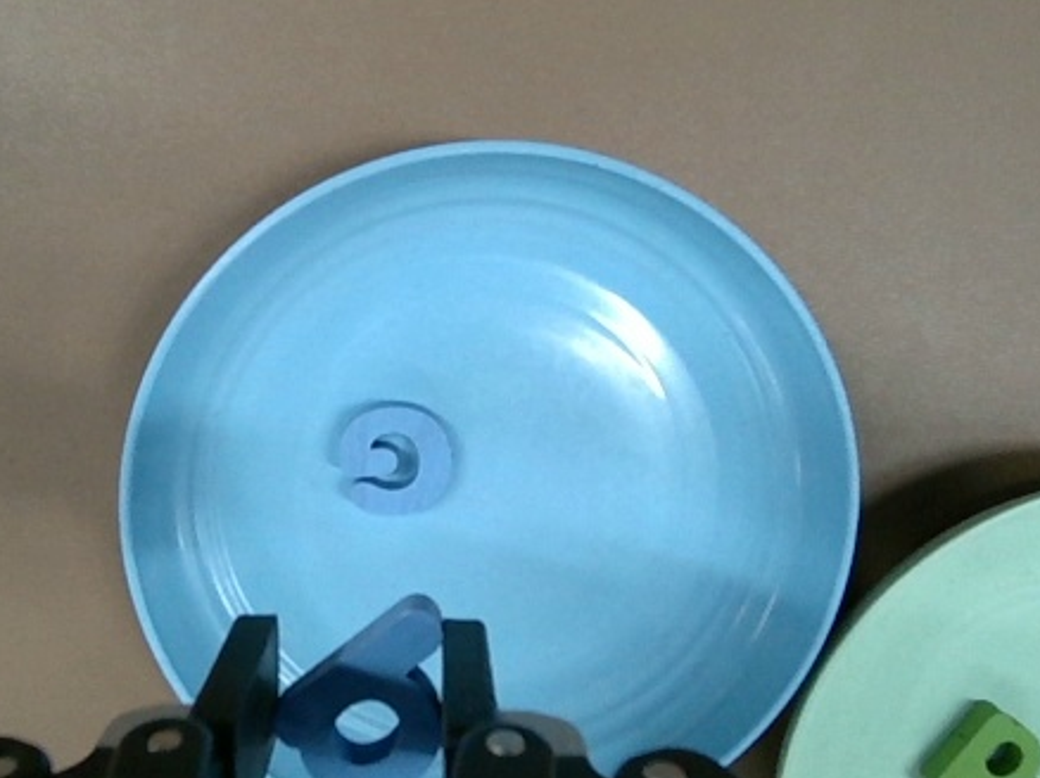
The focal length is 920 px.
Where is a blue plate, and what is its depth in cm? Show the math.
Position in the image: (499, 380)
Opposite edges: (142, 381), (855, 506)
Apparent size = sqrt((855 - 142)**2 + (506 - 381)**2) = 724 px
Real size ~ 19.0 cm
Distance = focal length * real size / apparent size = 920 * 19.0 / 724 = 24.1 cm
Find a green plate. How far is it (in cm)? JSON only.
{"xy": [1034, 613], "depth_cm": 27.3}
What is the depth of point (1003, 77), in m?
0.255
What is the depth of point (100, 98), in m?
0.252
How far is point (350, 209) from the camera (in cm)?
23.9
